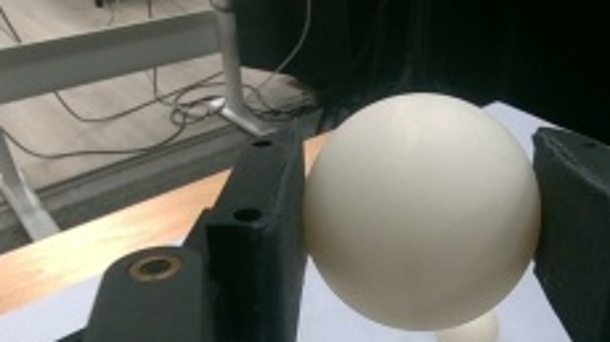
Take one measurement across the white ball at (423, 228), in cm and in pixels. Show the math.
Physical size ≈ 4.6 cm
Opposite edges: (423, 94), (423, 330)
Apparent size = 330 − 94 = 236 px
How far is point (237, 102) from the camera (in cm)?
214.5
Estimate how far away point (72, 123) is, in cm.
214.9
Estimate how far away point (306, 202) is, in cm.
11.1
